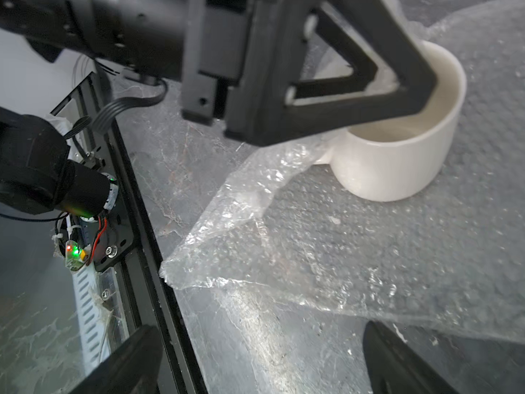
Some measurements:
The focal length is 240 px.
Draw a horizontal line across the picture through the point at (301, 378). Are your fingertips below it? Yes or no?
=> No
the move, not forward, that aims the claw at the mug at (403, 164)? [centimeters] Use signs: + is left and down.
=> (-9.7, -3.1)
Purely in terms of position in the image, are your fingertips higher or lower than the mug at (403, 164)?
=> Lower
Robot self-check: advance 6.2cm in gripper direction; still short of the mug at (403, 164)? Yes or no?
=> Yes
